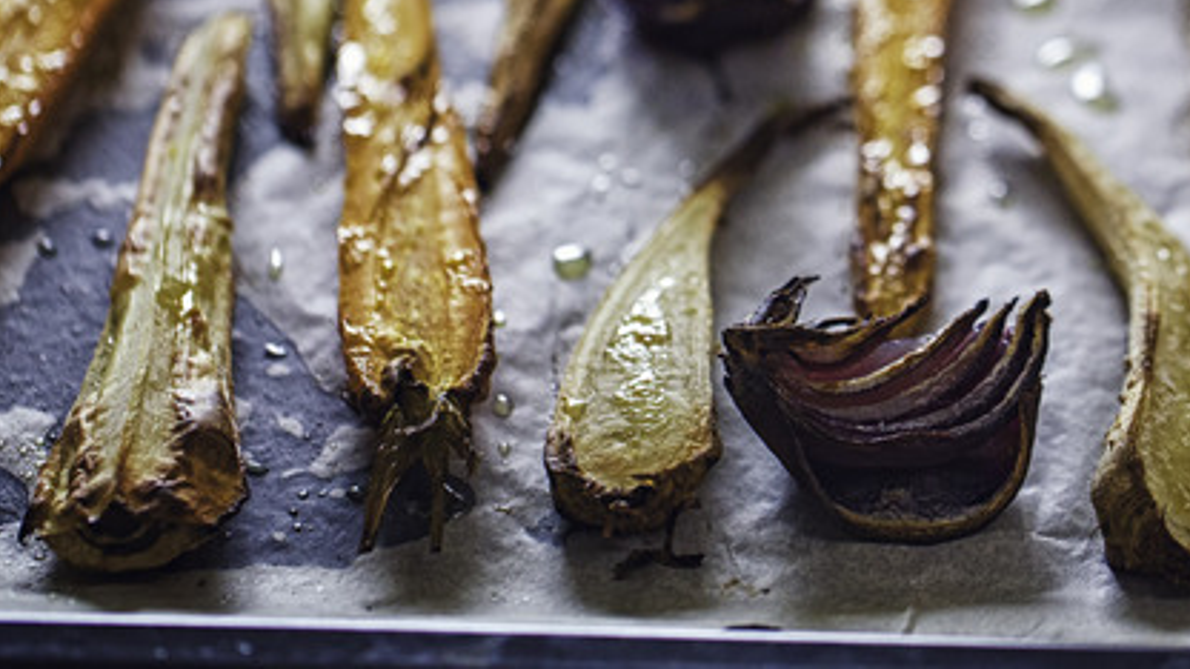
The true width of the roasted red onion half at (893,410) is 5 cm.
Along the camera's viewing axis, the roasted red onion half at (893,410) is 53 cm out.
